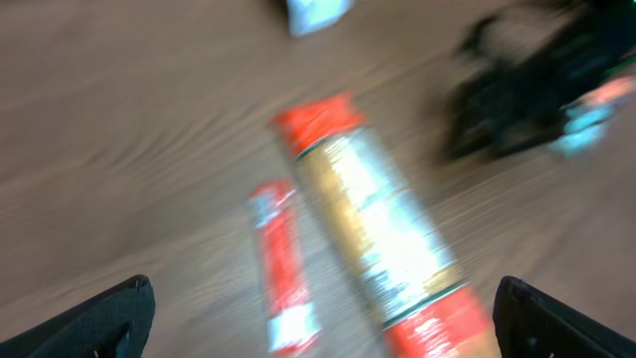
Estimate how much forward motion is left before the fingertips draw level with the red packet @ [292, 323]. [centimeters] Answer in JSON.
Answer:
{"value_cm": 12.4}
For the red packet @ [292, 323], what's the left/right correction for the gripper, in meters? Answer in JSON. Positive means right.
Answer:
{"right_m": -0.022}
